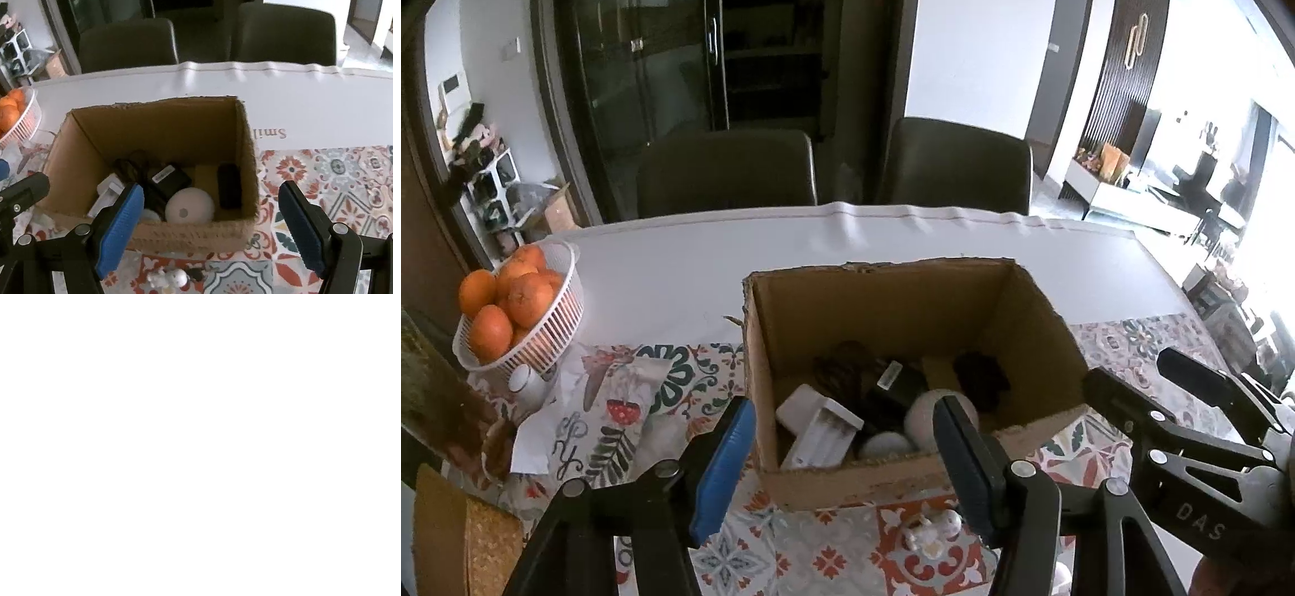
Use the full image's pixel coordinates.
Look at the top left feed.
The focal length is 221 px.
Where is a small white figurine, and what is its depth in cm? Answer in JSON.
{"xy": [169, 279], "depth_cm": 22.5}
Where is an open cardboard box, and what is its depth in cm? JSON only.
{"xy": [71, 181], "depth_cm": 24.8}
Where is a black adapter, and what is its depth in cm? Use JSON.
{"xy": [168, 177], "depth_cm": 31.6}
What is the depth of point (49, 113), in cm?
51.1
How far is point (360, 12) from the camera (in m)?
2.45
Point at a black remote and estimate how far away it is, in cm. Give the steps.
Pixel: (229, 190)
Endpoints: (228, 162), (231, 210)
Size in the image = sqrt((231 - 228)^2 + (210 - 162)^2) = 48 px
True size: about 7.2 cm
Depth = focal length * true size / size in the image = 221 * 7.2 / 48 = 33.1 cm
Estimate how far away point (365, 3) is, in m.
2.26
